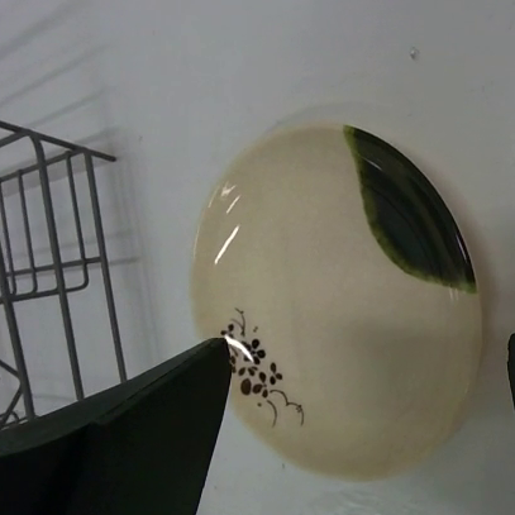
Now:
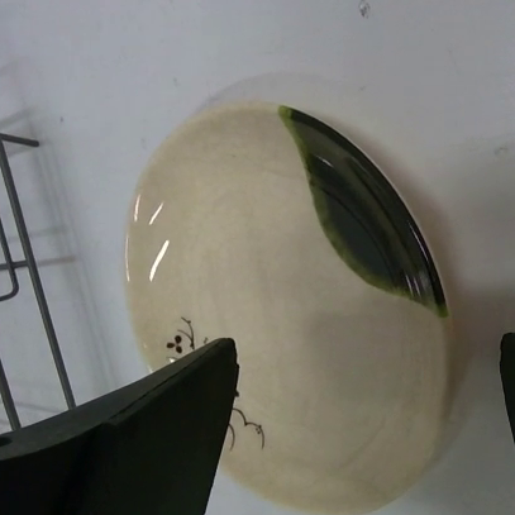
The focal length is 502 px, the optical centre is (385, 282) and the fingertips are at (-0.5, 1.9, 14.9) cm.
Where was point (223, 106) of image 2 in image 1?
[294, 126]
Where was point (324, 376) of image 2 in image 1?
[361, 358]
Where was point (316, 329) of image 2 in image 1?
[357, 317]
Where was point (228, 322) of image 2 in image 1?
[276, 312]
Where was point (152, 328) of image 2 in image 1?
[209, 317]
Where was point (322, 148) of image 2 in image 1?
[378, 159]
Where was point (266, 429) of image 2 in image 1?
[305, 408]
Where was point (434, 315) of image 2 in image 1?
[465, 294]
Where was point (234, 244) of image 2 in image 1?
[289, 244]
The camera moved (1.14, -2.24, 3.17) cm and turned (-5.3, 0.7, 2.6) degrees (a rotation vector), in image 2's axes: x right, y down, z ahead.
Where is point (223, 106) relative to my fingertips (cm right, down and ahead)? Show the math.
Match in image 1: (294, 126)
Lens distortion: small
Without the rotation = (294, 126) rotated by (5.3, -0.7, -2.6) degrees = (276, 78)
Disparity in x = 276 − 223 = 53 px
Pixels from centre = 276 − 385 = -109 px
Depth = (focal length × move right − pixels from centre × move ahead) ÷ disparity = (502 × 1.14 − (-109) × 3.17) ÷ 53 = (572.28 − (-345.53)) ÷ 53 = 917.81 ÷ 53 = 17.3 cm
Right of the camera = (x − centre x) × depth ÷ focal length = (223 − 385) × 17.3 ÷ 502 = -5.6 cm
Down from the camera = (y − centre y) × depth ÷ focal length = (106 − 282) × 17.3 ÷ 502 = -6.1 cm
From the fingertips = (right, down, depth) − fingertips = (-5.6, -6.1, 17.3) − (-0.5, 1.9, 14.9) = (-5.1, -8.0, 2.4) cm
Between the fingers? no
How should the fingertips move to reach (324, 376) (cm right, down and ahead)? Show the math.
Match in image 1: (361, 358)
Lens distortion: small
Without the rotation = (361, 358) rotated by (5.3, -0.7, -2.6) degrees = (358, 312)
Disparity in y = 312 − 376 = -64 px
Pixels from centre = 312 − 282 = 30 px
Depth = (focal length × move down − pixels from centre × move ahead) ÷ disparity = (502 × (-2.24) − 30 × 3.17) ÷ (-64) = (-1124.48 − 95.1) ÷ (-64) = -1219.58 ÷ (-64) = 19.1 cm
Right of the camera = (x − centre x) × depth ÷ focal length = (324 − 385) × 19.1 ÷ 502 = -2.3 cm
Down from the camera = (y − centre y) × depth ÷ focal length = (376 − 282) × 19.1 ÷ 502 = 3.6 cm
From the fingertips = (right, down, depth) − fingertips = (-2.3, 3.6, 19.1) − (-0.5, 1.9, 14.9) = (-1.8, 1.7, 4.2) cm
Between the fingers? no
